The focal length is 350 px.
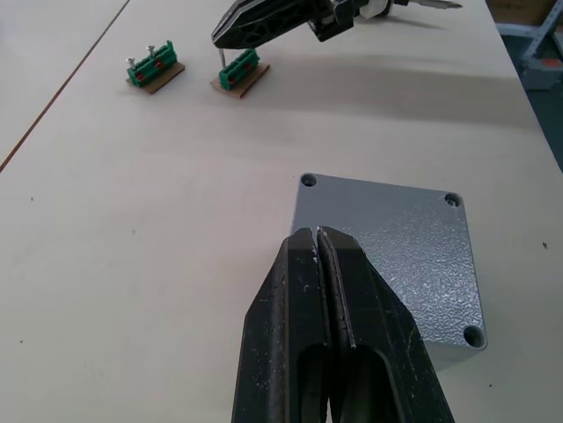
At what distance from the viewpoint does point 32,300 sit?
0.616 feet

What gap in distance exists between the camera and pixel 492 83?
0.30 metres

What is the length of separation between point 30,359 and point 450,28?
17.13 inches

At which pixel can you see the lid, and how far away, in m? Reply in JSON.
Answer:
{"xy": [396, 233], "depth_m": 0.144}

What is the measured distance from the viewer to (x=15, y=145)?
25.3 centimetres

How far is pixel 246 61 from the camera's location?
0.28m

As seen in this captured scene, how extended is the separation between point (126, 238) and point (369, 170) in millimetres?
165

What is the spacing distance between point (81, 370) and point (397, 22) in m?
0.40

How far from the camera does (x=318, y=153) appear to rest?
0.25m

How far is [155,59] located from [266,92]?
0.09 meters

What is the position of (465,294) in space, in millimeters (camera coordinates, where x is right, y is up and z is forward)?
(69, -32, 128)

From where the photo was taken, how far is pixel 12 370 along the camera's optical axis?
16.8 cm

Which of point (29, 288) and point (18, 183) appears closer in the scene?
point (29, 288)

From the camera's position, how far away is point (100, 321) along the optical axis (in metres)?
0.18

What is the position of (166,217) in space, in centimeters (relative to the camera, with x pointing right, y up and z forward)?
(-7.3, -0.4, 21.8)

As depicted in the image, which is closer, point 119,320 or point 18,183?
point 119,320

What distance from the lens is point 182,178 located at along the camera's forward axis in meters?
0.24

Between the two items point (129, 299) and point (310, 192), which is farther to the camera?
point (129, 299)
